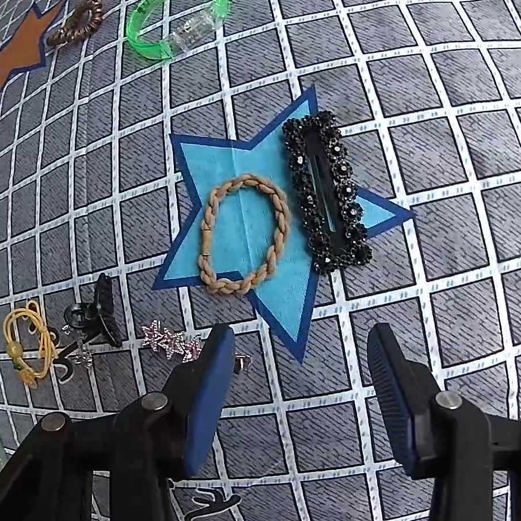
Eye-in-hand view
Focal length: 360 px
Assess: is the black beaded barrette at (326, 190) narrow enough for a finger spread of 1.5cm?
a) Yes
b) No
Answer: b
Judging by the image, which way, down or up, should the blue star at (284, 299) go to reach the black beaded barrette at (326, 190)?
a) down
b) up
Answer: b
